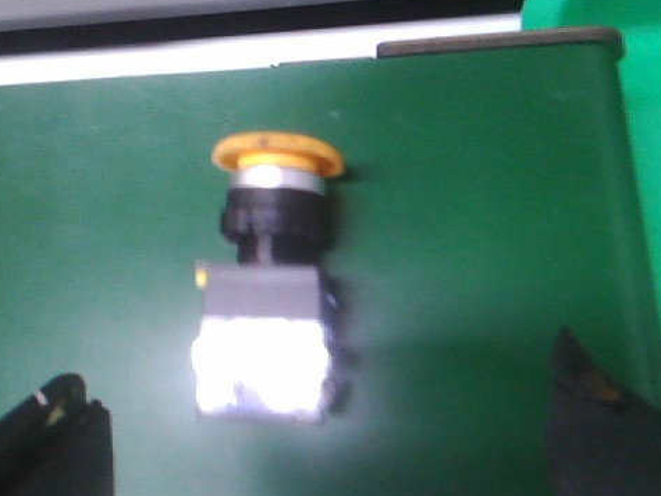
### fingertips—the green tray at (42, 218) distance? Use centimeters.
Estimated at 14.4 cm.

